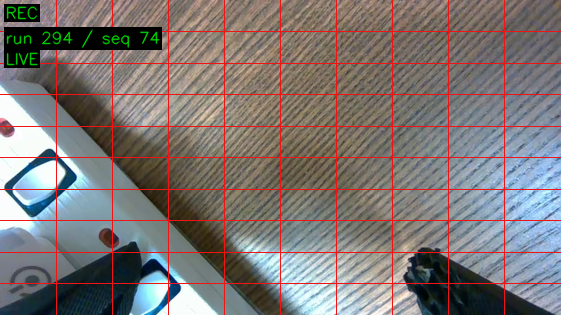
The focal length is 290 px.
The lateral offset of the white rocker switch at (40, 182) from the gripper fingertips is 8.3 cm left.
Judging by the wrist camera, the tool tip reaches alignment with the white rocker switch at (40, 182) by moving up.
